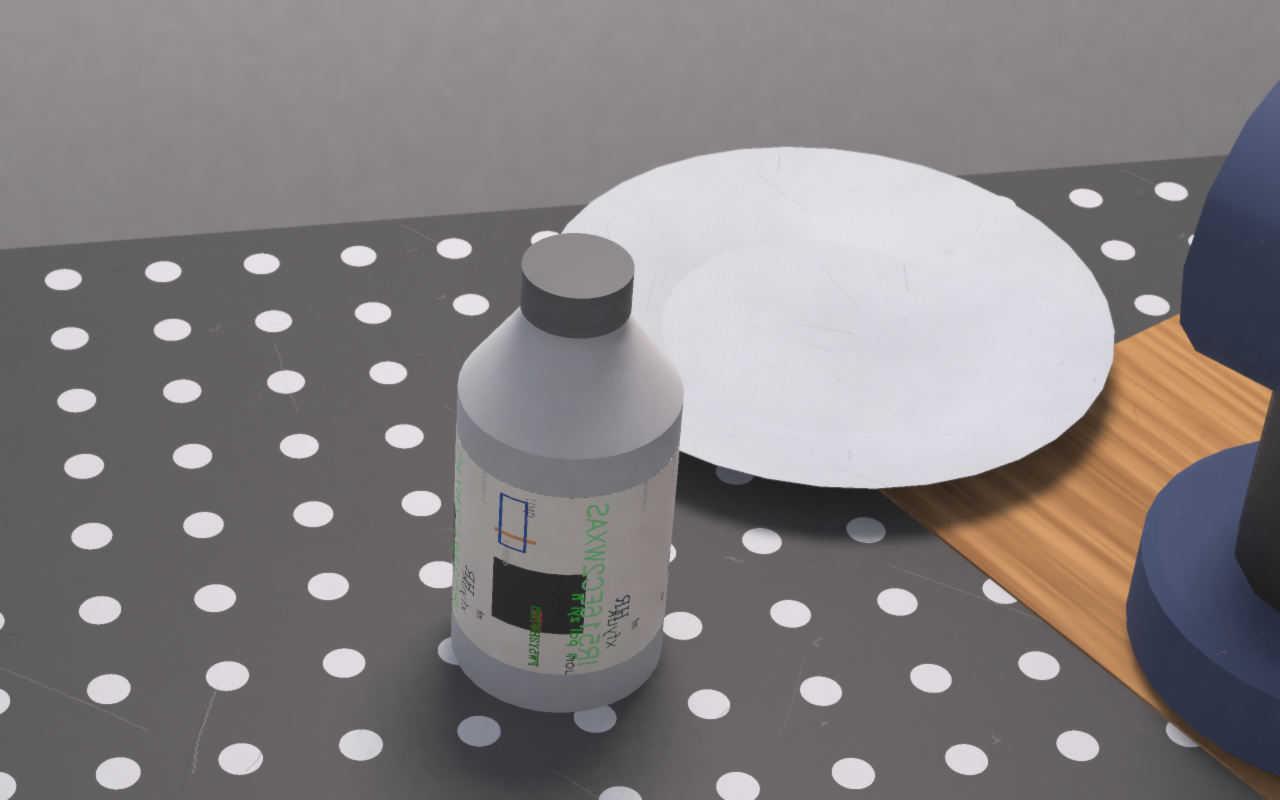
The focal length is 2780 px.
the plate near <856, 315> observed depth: 95 centimeters
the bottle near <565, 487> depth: 74 centimeters
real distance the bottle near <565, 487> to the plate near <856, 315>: 23 centimeters
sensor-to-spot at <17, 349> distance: 91 centimeters
